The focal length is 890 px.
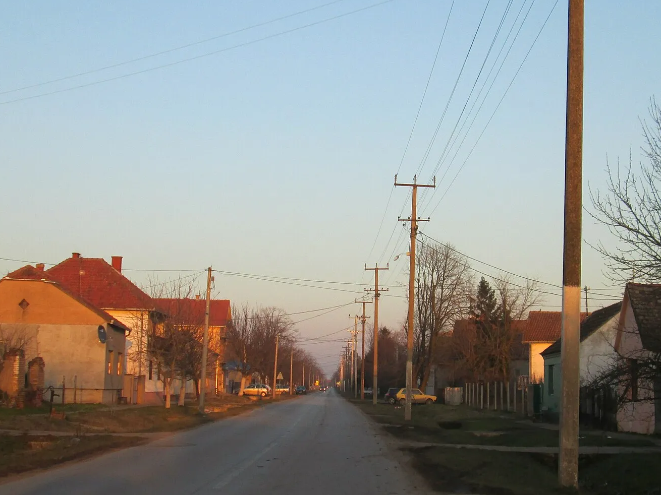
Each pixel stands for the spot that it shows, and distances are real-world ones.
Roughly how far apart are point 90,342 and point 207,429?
17758mm

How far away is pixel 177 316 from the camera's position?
5295cm

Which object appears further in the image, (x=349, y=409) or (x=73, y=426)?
(x=349, y=409)

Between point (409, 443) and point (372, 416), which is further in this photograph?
point (372, 416)

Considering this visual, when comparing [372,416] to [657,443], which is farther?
[372,416]

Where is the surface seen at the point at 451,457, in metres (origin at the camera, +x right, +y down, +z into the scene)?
(3.08, 5.34, 22.71)

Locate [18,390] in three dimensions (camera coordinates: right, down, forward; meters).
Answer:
(-13.64, 6.24, 39.32)

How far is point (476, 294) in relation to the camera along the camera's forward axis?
242ft

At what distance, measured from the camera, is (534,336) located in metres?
65.4

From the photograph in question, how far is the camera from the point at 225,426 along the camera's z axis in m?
35.8

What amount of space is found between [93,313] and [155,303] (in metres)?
20.3

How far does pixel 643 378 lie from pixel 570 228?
7875 millimetres

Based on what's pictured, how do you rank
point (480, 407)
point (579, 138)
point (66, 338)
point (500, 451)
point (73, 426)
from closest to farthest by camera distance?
point (579, 138), point (500, 451), point (73, 426), point (66, 338), point (480, 407)

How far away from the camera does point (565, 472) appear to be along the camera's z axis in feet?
51.0

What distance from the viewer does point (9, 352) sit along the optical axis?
3990 cm

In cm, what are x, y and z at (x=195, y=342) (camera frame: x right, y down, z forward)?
(-761, 531, 5034)

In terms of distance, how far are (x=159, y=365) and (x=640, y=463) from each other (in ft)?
107

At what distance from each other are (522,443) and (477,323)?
43.4m

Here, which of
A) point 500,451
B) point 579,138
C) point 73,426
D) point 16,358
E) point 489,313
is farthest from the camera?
point 489,313

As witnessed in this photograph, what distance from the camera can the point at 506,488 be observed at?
15.9 m

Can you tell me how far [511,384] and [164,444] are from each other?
3732 cm

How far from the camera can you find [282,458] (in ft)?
70.4

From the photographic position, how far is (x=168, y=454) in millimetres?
22169
